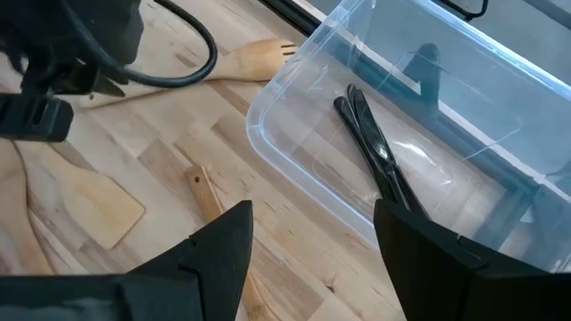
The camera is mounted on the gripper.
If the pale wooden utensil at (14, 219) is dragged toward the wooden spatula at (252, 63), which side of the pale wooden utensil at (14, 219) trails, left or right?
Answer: left
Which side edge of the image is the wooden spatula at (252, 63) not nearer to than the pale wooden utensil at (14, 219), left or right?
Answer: left
